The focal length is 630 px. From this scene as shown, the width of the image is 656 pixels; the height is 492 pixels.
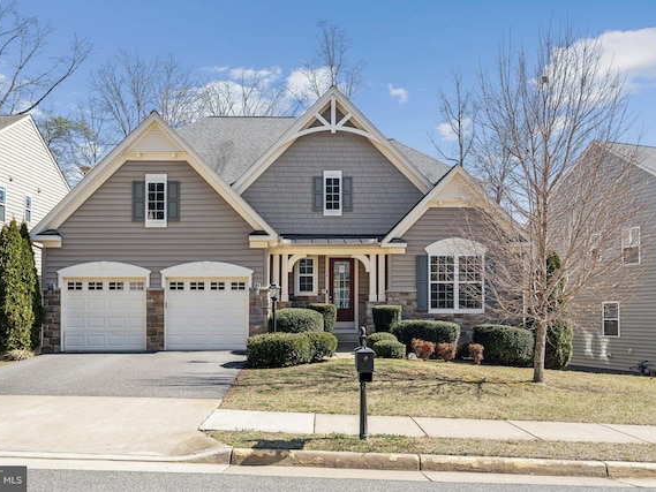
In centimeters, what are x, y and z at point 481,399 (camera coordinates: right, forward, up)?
(275, 1127, -275)

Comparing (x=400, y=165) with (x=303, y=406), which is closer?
(x=303, y=406)

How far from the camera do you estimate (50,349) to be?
17.1 metres

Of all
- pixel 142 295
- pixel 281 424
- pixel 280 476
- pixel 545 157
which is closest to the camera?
pixel 280 476

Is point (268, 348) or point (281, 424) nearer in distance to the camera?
point (281, 424)

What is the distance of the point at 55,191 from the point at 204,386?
62.5 ft

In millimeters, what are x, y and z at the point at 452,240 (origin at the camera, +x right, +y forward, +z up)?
(3731, 18826, 173)

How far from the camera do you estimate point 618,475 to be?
742 centimetres

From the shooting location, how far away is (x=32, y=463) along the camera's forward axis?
7131 millimetres

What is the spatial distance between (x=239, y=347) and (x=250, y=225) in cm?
346

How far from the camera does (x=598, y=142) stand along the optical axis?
42.3 ft

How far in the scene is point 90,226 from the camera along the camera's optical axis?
687 inches

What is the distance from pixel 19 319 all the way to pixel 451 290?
39.6 feet

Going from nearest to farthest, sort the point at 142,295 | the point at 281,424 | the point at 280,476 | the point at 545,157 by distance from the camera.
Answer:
the point at 280,476, the point at 281,424, the point at 545,157, the point at 142,295

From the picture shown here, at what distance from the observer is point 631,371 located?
22.6 meters

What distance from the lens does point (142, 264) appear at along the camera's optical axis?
17.5 m

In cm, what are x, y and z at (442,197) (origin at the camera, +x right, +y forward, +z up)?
(342, 1882, 145)

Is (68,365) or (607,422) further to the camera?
(68,365)

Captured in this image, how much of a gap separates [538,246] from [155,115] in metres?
10.7

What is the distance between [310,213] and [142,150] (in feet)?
18.0

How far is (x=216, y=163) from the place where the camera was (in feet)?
68.9

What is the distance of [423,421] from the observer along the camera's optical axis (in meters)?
9.42

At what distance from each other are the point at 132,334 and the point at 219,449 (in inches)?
421
